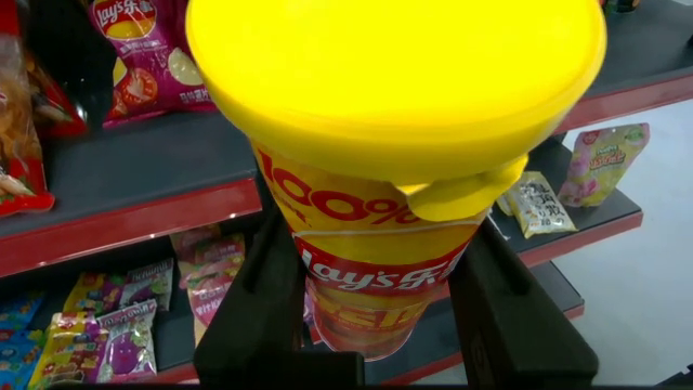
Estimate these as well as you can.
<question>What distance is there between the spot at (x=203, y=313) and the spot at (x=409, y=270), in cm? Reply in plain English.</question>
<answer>They're about 72.6 centimetres apart.</answer>
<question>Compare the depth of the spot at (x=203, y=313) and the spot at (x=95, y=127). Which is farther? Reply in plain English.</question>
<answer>That would be the spot at (x=203, y=313).</answer>
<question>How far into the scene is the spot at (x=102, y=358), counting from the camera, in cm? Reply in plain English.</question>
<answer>Depth: 66.4 centimetres.</answer>
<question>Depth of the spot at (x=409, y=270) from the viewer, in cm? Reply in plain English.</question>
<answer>7.7 centimetres, roughly.</answer>
